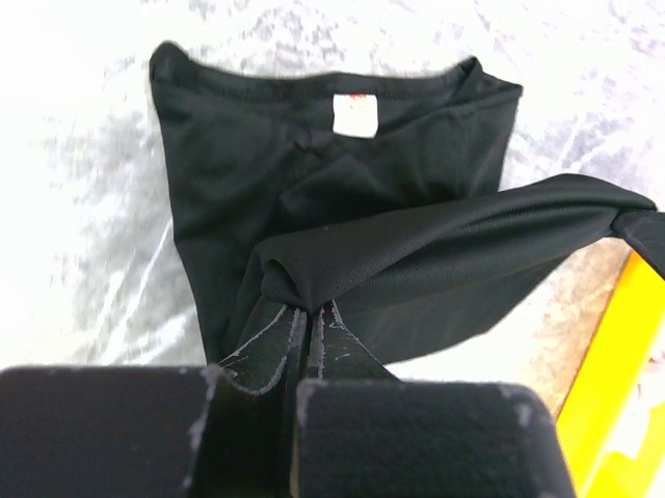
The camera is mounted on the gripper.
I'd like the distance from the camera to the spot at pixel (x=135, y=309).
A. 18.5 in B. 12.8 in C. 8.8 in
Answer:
C
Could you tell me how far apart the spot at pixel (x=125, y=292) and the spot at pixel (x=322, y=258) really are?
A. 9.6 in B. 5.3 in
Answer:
B
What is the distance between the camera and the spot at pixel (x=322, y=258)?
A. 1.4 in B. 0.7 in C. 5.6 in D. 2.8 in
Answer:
C
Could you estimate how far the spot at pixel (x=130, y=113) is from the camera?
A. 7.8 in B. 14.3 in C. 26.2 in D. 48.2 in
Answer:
A
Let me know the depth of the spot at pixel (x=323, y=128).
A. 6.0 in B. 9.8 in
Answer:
B
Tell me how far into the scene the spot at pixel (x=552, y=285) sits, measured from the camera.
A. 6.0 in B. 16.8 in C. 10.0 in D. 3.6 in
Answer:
B
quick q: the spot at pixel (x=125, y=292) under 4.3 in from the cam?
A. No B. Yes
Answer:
A
